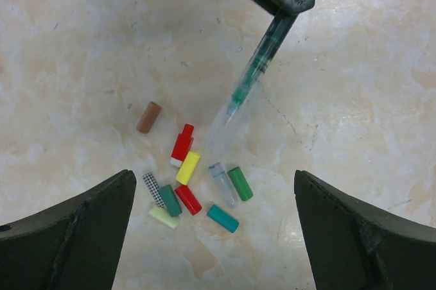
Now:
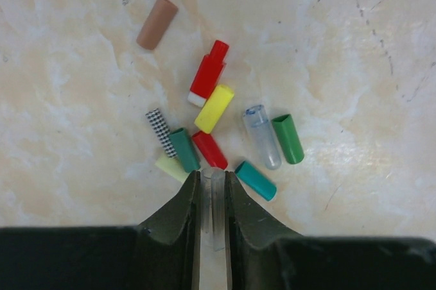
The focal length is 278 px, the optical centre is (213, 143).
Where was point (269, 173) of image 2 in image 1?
[232, 212]
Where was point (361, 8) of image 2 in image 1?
[267, 99]
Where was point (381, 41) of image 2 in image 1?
[284, 115]
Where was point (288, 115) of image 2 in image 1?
[237, 167]
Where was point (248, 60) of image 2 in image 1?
[207, 135]
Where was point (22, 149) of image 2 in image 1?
hidden
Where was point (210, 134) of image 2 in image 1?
[187, 185]
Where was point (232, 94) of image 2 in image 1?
[198, 156]
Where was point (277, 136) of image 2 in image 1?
[232, 183]
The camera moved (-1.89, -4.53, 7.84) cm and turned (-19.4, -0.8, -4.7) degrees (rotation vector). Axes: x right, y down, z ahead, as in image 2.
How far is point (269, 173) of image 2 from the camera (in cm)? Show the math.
Same point in image 1: (232, 212)
Lens distortion: small
With the camera's turn undone = (232, 212) rotated by (19.4, 0.8, 4.7) degrees = (234, 118)
Parallax in y = 118 - 173 = -55 px
Pixels from centre = 118 - 143 = -25 px
Depth = (focal length × move down - pixels from centre × move ahead) / parallax = (278 × (-4.53) - (-25) × 7.84) / (-55) = (-1259.34 - (-196)) / (-55) = -1063.34 / (-55) = 19.3 cm
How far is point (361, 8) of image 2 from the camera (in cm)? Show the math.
Same point in image 1: (267, 99)
Lens distortion: small
With the camera's turn undone = (267, 99) rotated by (19.4, 0.8, 4.7) degrees = (286, -2)
Parallax in x = 286 - 361 = -75 px
Pixels from centre = 286 - 213 = 73 px
Depth = (focal length × move right - pixels from centre × move ahead) / parallax = (278 × (-1.89) - 73 × 7.84) / (-75) = (-525.42 - 572.32) / (-75) = -1097.74 / (-75) = 14.6 cm
